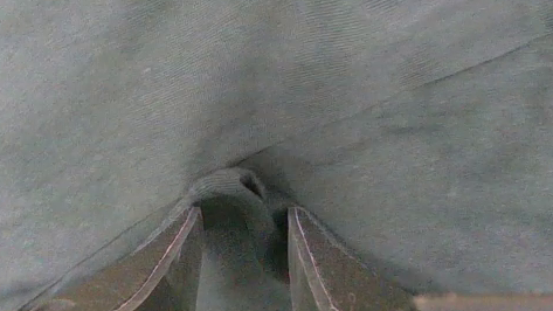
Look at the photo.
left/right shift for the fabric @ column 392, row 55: right 4.3 cm
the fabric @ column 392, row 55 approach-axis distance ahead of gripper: 2.4 cm
